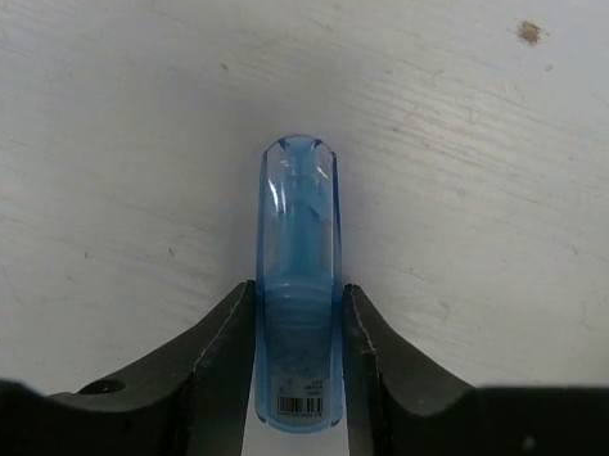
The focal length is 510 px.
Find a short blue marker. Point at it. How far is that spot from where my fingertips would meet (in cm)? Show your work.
Where the fingertips would meet: pixel (300, 297), depth: about 14.9 cm
Short blue marker: pixel (298, 245), depth: about 13.4 cm
Forward = object depth - fingertip depth = 13.4 - 14.9 = -1.5 cm
Right of the fingertips: about 0.0 cm
Down from the fingertips: about -1.5 cm
Straight-line distance = sqrt(forward^2 + right^2 + down^2) = sqrt((-1.5)^2 + 0.0^2 + (-1.5)^2) = 2.1 cm
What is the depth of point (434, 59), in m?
0.138
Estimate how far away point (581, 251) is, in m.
0.151
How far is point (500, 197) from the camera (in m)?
0.147
